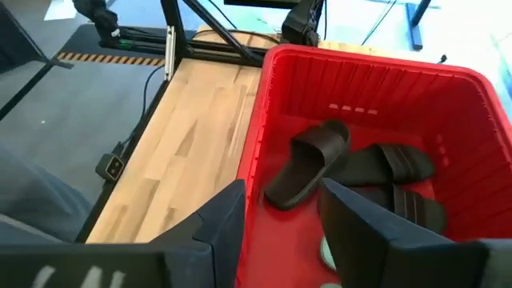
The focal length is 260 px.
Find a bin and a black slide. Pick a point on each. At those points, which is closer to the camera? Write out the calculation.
Bin: pixel (426, 105), depth ≈ 59.0 cm
Black slide: pixel (321, 144), depth ≈ 52.4 cm
Comparison: 52.4 < 59.0
Closer to the camera: black slide
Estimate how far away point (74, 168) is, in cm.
161.3
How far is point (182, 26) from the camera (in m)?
0.759
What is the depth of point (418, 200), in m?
0.527
